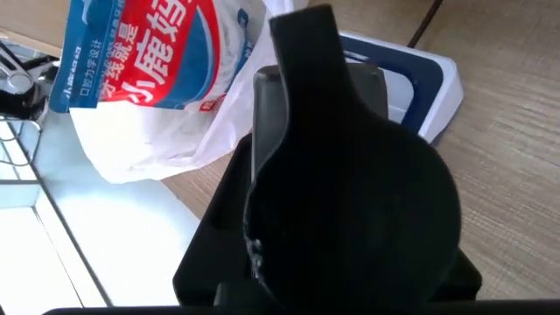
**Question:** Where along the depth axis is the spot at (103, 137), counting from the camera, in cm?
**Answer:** Close to 31.9 cm.

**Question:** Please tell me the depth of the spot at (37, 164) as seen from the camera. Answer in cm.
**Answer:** 250.9 cm from the camera.

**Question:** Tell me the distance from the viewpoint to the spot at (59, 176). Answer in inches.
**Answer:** About 89.1 in from the camera.

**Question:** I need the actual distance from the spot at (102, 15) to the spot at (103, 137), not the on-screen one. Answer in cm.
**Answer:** approx 16.1 cm

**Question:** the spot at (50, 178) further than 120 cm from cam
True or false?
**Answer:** True

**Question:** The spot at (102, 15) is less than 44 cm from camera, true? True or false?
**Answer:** True

